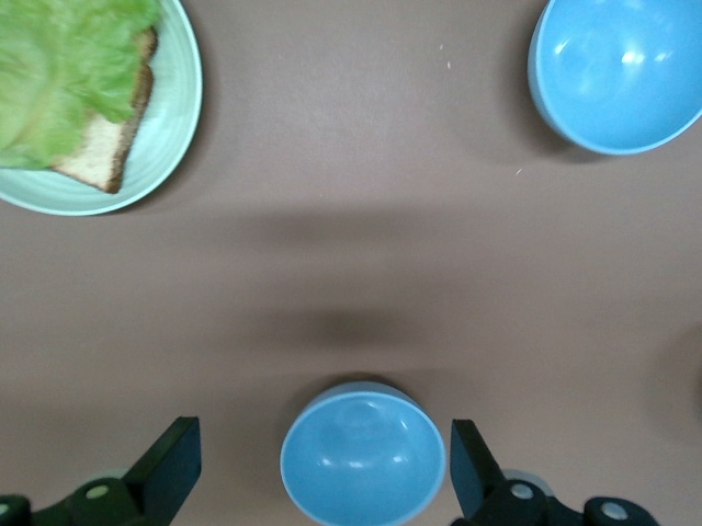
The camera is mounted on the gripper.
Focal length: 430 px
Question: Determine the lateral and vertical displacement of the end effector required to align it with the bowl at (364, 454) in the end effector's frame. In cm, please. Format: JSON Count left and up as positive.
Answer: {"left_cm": -1.9, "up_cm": -12.9}

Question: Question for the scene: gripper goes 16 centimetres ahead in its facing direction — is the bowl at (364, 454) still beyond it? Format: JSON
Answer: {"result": true}

